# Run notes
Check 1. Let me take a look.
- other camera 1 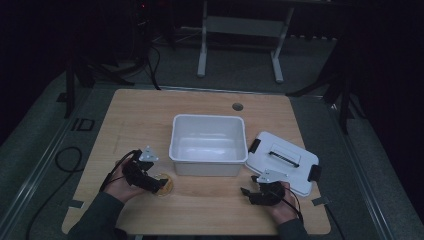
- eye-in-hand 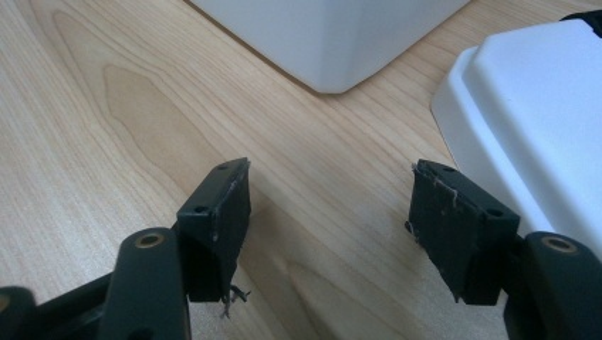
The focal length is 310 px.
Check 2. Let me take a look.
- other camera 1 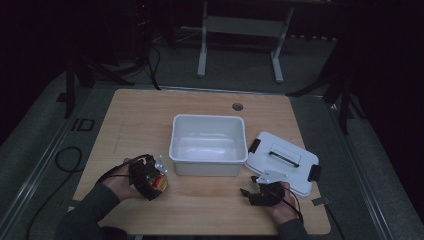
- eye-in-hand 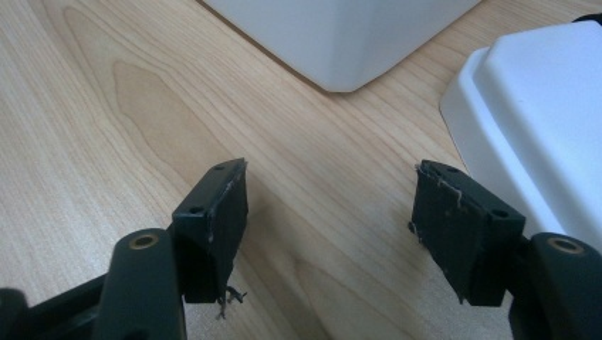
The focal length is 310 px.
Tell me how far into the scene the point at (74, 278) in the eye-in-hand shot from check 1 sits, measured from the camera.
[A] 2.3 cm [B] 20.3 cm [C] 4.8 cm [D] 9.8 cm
[D] 9.8 cm

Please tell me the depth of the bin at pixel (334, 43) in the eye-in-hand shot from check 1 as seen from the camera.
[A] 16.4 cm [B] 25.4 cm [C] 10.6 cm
[C] 10.6 cm

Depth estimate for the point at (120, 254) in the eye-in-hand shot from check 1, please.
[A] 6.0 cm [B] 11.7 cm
[A] 6.0 cm

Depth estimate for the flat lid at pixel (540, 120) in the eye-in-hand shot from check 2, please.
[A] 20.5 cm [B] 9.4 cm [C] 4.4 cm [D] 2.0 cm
[B] 9.4 cm

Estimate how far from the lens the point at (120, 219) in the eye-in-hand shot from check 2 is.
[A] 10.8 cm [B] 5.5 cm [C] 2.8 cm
[A] 10.8 cm

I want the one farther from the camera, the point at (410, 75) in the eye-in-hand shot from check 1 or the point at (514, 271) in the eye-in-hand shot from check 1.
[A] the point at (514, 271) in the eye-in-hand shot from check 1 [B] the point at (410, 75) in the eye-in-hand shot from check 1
[B] the point at (410, 75) in the eye-in-hand shot from check 1

